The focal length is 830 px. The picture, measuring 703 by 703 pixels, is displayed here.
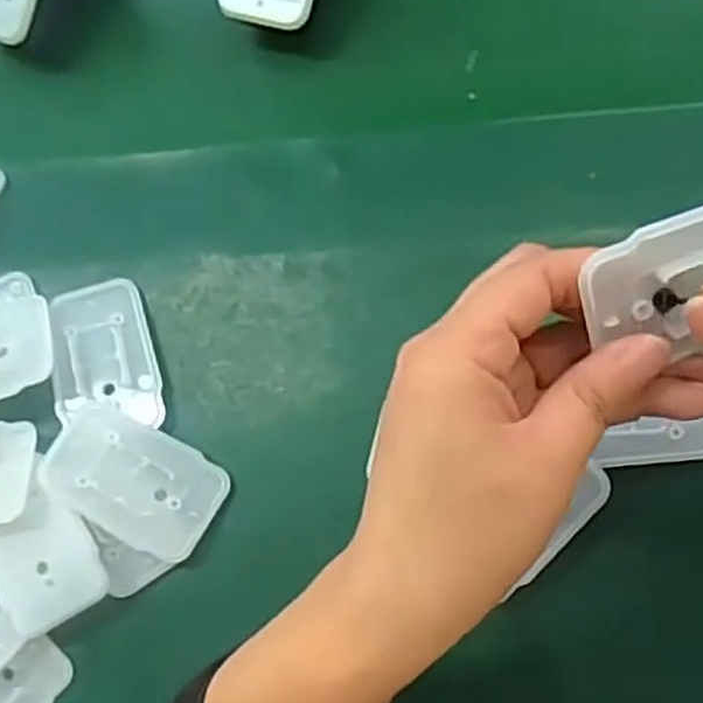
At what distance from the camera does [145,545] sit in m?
0.34

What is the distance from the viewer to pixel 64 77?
42.6cm

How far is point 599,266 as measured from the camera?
0.734 ft

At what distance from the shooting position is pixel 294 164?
1.248 ft

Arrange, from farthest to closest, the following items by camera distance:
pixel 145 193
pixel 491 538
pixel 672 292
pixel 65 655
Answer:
pixel 145 193, pixel 65 655, pixel 672 292, pixel 491 538

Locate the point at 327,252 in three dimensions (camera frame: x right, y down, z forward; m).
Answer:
(-0.009, -0.040, 0.367)

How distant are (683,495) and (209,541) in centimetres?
19.2

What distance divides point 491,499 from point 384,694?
6.2 centimetres

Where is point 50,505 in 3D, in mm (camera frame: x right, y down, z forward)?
(-120, 63, 347)

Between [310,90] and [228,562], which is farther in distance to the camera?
[310,90]

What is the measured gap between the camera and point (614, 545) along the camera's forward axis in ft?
1.02

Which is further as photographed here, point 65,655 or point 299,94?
point 299,94

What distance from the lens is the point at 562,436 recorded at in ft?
0.70

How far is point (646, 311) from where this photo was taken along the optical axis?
23.1 cm

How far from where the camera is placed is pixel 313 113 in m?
0.39

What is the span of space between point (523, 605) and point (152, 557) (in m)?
0.15

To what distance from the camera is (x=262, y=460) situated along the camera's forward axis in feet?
1.15

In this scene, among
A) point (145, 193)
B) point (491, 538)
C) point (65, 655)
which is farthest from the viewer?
point (145, 193)

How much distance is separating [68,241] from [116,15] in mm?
116

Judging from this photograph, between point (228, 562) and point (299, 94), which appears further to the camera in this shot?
point (299, 94)

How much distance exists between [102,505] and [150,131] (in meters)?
0.17

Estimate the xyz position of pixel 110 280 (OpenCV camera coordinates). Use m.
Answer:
(-0.102, -0.028, 0.381)

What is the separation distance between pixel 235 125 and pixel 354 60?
6.1 centimetres
